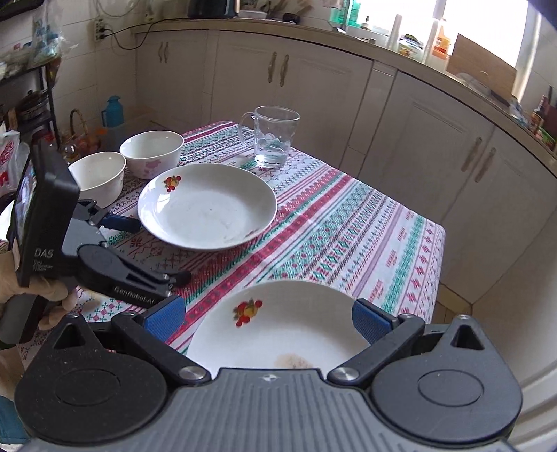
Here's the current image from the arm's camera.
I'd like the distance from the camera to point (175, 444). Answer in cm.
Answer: Roughly 3.4 centimeters from the viewpoint.
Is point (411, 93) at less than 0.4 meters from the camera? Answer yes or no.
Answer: No.
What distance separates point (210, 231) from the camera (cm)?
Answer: The camera is 32.7 centimeters from point (210, 231).
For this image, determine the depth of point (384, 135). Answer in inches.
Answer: It's roughly 32.7 inches from the lens.
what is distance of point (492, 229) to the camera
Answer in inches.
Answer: Somewhere near 28.0 inches.
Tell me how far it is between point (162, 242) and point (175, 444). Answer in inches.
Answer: They're about 11.7 inches apart.
